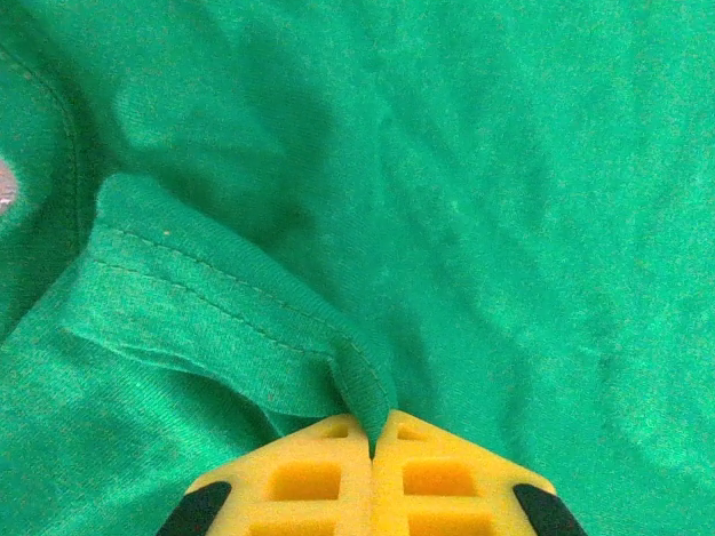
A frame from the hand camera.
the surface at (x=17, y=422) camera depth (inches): 3.9
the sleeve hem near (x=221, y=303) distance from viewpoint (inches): 3.5
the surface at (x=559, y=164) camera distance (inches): 4.9
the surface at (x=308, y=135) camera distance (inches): 4.4
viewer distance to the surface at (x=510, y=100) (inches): 4.7
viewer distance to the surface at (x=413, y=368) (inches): 4.6
